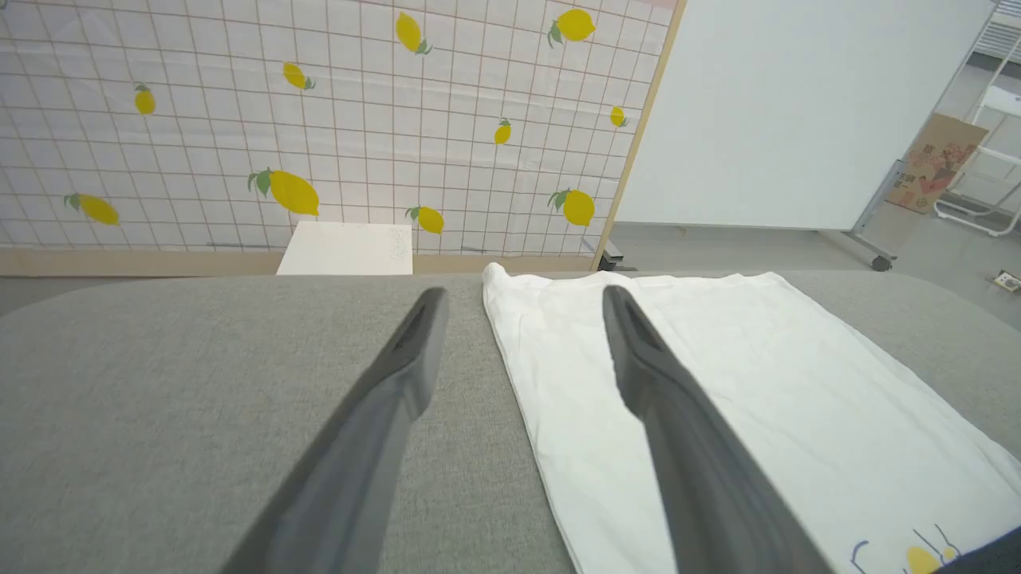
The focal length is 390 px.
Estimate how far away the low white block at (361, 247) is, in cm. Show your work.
Physical size ≈ 22.5 cm
Opposite edges: (287, 247), (412, 248)
Size in the image = √((412 - 287)² + (248 - 247)²) = 125 px
Distance from the camera = focal length · physical size / size in the image = 390 · 22.5 / 125 = 70.2 cm
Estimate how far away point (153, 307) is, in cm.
28.6
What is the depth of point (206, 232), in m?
0.76
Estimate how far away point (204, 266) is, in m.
0.80
